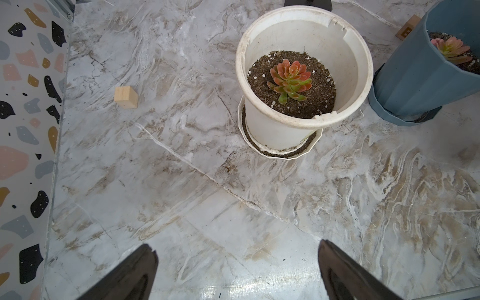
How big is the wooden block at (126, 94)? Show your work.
Real span ≈ 4.1 cm
Edges: (126, 86), (126, 108)
Span in the image = 108 - 86 = 22 px
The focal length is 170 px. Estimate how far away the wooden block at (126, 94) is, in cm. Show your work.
Depth = focal length · real span / span in the image = 170 · 4.1 / 22 = 31.7 cm
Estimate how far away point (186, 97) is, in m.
0.356
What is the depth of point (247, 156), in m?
0.323
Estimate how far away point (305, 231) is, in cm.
28.9
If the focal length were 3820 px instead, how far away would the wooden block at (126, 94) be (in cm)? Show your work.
Depth = focal length · real span / span in the image = 3820 · 4.1 / 22 = 711.9 cm
